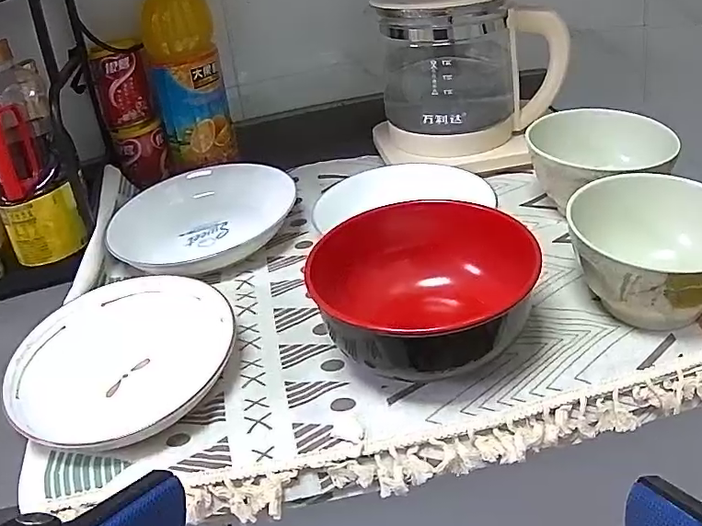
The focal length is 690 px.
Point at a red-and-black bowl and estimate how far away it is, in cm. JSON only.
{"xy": [421, 290], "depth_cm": 53.3}
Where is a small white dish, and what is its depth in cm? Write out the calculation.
Pixel: (197, 222)
Endpoints: (109, 252), (295, 190)
Apparent size = √((295 − 109)² + (252 − 190)²) = 196 px
Physical size ≈ 19.5 cm
Distance = focal length × physical size / apparent size = 690 × 19.5 / 196 = 68.6 cm
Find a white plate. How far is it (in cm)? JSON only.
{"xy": [131, 356], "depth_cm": 52.6}
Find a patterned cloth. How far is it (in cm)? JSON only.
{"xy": [293, 427], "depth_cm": 45.8}
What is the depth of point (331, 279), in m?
0.497
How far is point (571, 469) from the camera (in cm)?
56.5
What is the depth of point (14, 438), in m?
0.476
